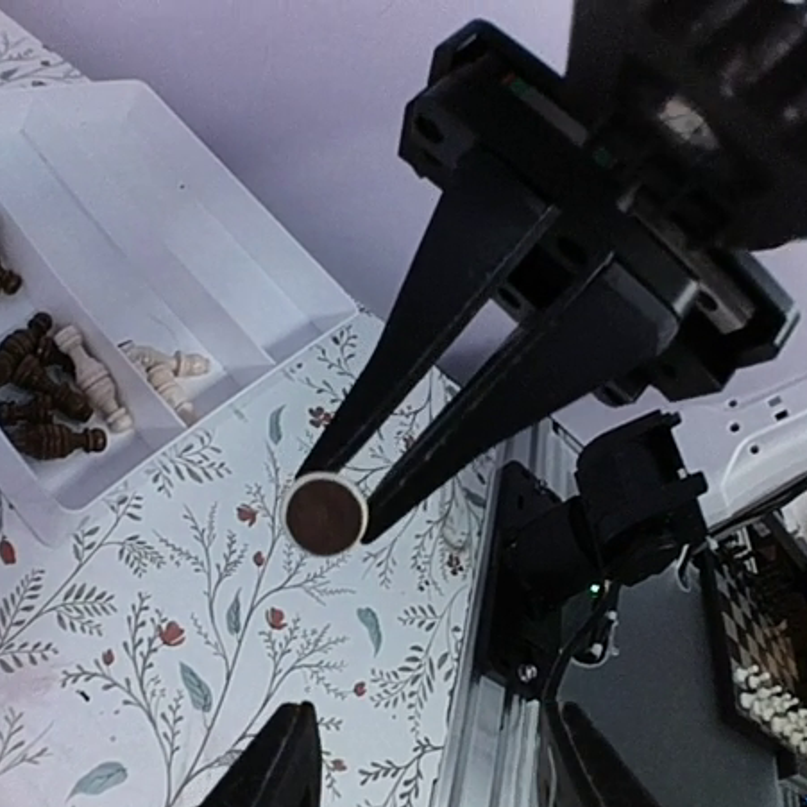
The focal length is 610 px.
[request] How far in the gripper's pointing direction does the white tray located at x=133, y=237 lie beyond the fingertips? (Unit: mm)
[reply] 304 millimetres
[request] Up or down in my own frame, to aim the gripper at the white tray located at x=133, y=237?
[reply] up
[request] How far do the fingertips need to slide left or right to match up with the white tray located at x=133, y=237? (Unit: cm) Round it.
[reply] 19 centimetres left
